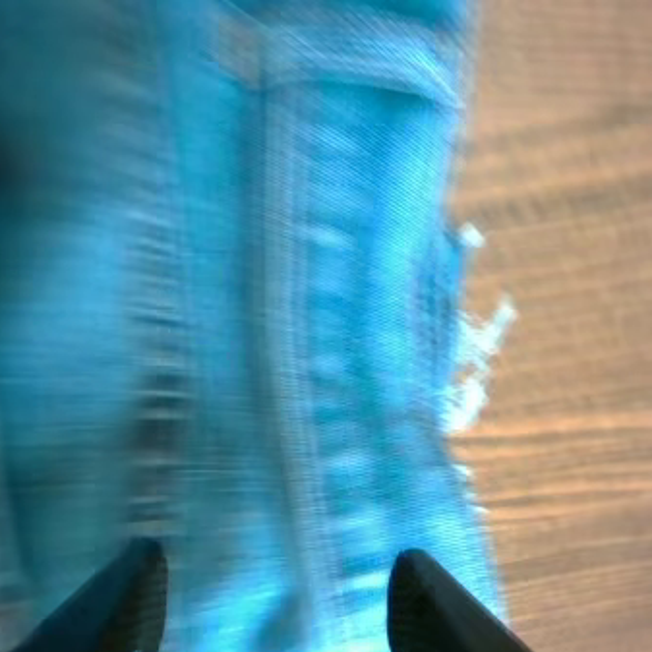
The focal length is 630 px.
Question: Measured only along the gripper's pointing direction, how far away from the fingertips is the denim at x=62, y=258 in cm? Answer in a sentence.
Answer: Along where the gripper points, the separation between its tips and the denim at x=62, y=258 is 11.2 cm.

Question: Please tell me how far I should go up or down in the tool frame to center on the denim at x=62, y=258. (Unit: cm) Answer in a sentence.
Answer: According to the wrist camera, the denim at x=62, y=258 sits relative to the claw's center line at 1.4 cm up.

Question: Compared with the jaws, is the denim at x=62, y=258 on the left or the right? Answer in a sentence.
Answer: From the hand's current position, the denim at x=62, y=258 is to the left.

